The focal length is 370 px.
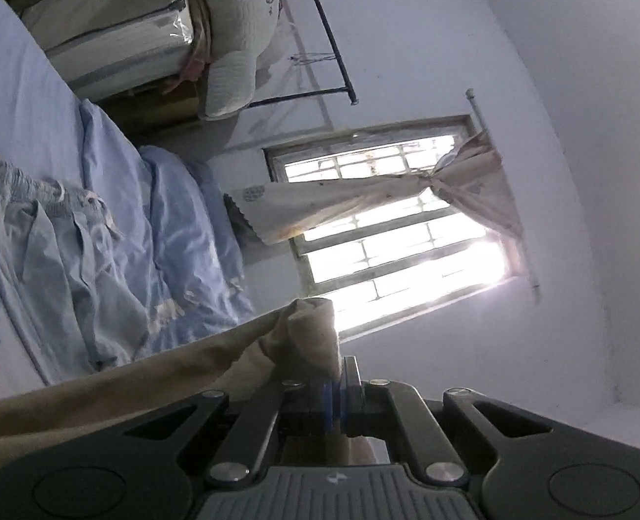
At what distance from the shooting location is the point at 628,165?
141.3 cm

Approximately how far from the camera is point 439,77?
180.0cm

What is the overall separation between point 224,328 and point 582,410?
2.17 meters

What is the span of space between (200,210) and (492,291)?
4.617 feet

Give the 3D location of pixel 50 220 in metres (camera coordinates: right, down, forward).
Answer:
(-0.429, -0.067, 0.467)

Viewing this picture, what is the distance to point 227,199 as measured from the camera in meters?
1.47

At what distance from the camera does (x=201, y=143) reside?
1520 millimetres

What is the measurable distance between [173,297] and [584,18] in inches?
94.58

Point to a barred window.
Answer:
(390,226)

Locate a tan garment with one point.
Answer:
(130,374)

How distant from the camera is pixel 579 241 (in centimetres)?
183.0

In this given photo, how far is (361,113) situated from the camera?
1698 millimetres

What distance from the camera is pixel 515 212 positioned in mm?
1740

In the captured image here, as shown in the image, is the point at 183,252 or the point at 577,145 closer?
the point at 183,252

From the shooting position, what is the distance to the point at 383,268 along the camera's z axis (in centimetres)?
175.4

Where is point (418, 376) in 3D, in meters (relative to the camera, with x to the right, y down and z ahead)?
(0.453, 0.537, 1.597)

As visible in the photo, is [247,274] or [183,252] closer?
[183,252]

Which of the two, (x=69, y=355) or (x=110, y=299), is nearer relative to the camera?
(x=69, y=355)

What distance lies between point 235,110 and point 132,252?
604mm
